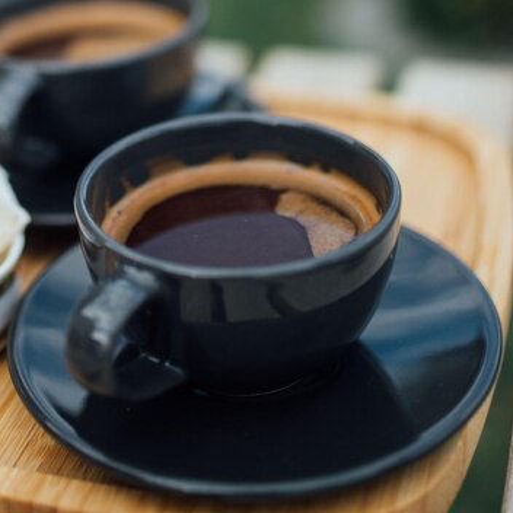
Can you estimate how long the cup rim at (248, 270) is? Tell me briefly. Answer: Judging from the image, the cup rim at (248, 270) is about 7.8cm long.
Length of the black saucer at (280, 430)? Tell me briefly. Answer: The overall length of the black saucer at (280, 430) works out to 11.5cm.
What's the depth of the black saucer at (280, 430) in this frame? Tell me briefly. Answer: The distance from the camera to the black saucer at (280, 430) is 38.7cm.
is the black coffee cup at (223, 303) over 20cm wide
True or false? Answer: false
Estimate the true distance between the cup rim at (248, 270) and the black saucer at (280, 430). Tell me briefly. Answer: The cup rim at (248, 270) and the black saucer at (280, 430) are 4.6cm apart.
